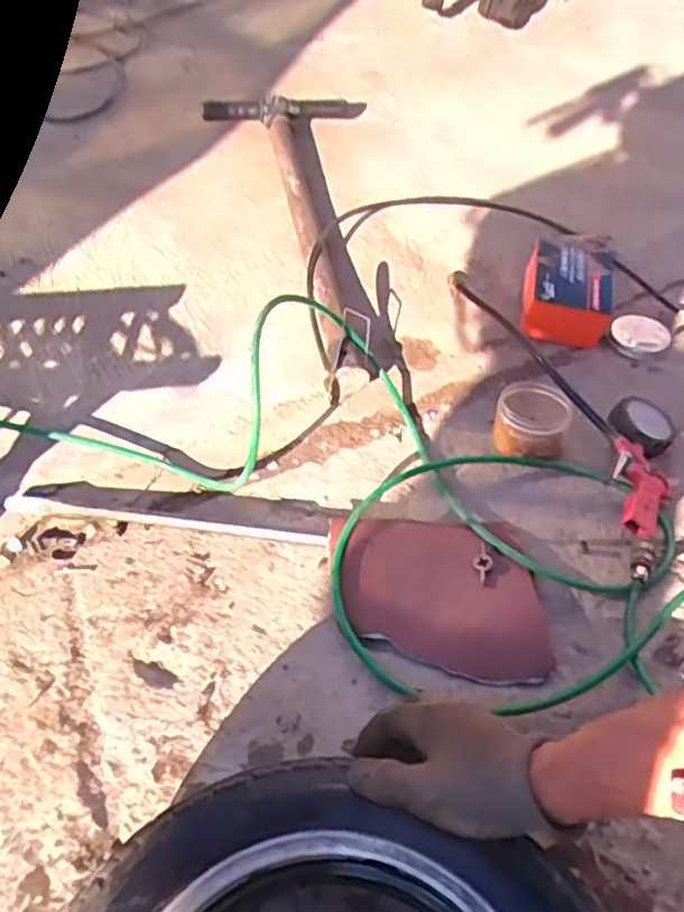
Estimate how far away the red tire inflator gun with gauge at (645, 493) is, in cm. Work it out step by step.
Edges: (630, 396), (645, 582)
Actual size ≈ 20.6 cm
Apparent size = √((645 − 630)² + (582 − 396)²) = 187 px
Focal length ≈ 720 px
Distance = focal length × actual size / apparent size = 720 × 20.6 / 187 = 79.3 cm
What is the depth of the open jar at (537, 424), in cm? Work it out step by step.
Edges: (493, 419), (572, 419)
Actual size ≈ 9.4 cm
Apparent size = 572 − 493 = 79 px
Distance = focal length × actual size / apparent size = 720 × 9.4 / 79 = 85.7 cm
